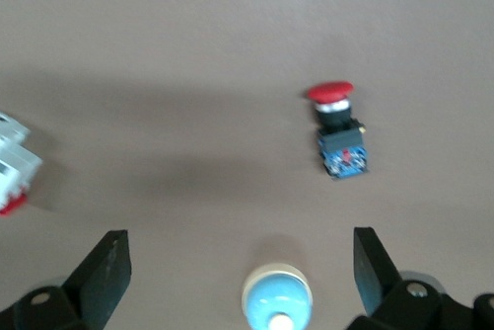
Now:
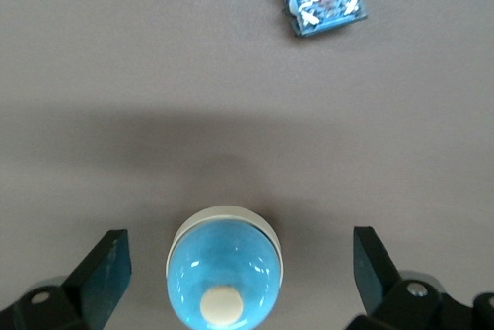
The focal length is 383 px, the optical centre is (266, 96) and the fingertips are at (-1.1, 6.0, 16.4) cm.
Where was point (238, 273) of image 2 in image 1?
[287, 306]
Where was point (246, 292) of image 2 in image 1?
[292, 317]
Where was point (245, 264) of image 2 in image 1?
[290, 300]
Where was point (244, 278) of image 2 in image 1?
[291, 309]
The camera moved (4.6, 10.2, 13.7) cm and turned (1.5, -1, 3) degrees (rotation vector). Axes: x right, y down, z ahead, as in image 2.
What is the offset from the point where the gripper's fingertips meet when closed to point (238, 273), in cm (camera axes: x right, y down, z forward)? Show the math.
Same point in image 1: (287, 306)
Lens distortion: small
With the camera's turn undone = (287, 306) rotated by (-1.5, 1, -3) degrees = (305, 318)
Parallax in x = 305 - 238 = 67 px
Pixels from centre = 305 - 266 = 39 px
Depth = (focal length * move right - pixels from centre * move ahead) / parallax = (383 * 4.6 - 39 * 13.7) / 67 = (1761.8 - 534.3) / 67 = 1227.5 / 67 = 18.3 cm
Right of the camera = (x - centre x) * depth / focal length = (238 - 266) * 18.3 / 383 = -1.3 cm
Down from the camera = (y - centre y) * depth / focal length = (273 - 96) * 18.3 / 383 = 8.5 cm
Offset = (right, down, depth) - fingertips = (-1.3, 8.5, 18.3) - (-1.1, 6.0, 16.4) = (-0.2, 2.5, 1.9) cm
Between the fingers? no
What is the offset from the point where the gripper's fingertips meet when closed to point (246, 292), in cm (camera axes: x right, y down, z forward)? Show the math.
Same point in image 1: (292, 317)
Lens distortion: small
With the camera's turn undone = (292, 317) rotated by (-1.5, 1, -3) degrees = (311, 329)
Parallax in x = 311 - 246 = 65 px
Pixels from centre = 311 - 266 = 45 px
Depth = (focal length * move right - pixels from centre * move ahead) / parallax = (383 * 4.6 - 45 * 13.7) / 65 = (1761.8 - 616.5) / 65 = 1145.3 / 65 = 17.6 cm
Right of the camera = (x - centre x) * depth / focal length = (246 - 266) * 17.6 / 383 = -0.9 cm
Down from the camera = (y - centre y) * depth / focal length = (292 - 96) * 17.6 / 383 = 9.0 cm
Offset = (right, down, depth) - fingertips = (-0.9, 9.0, 17.6) - (-1.1, 6.0, 16.4) = (0.2, 3.0, 1.2) cm
Between the fingers? no
